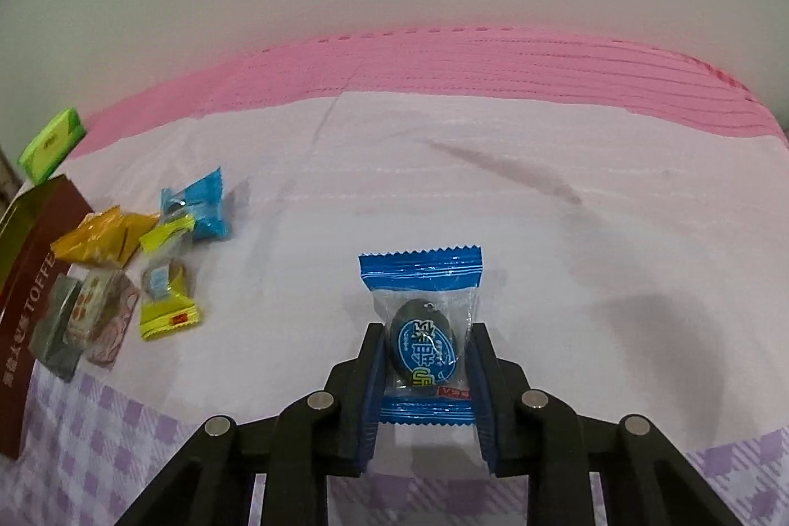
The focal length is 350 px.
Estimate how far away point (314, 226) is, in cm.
16.7
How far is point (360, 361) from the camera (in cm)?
9.1
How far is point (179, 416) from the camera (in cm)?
10.8
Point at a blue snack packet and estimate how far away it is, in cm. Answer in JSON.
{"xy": [426, 294], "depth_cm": 11.5}
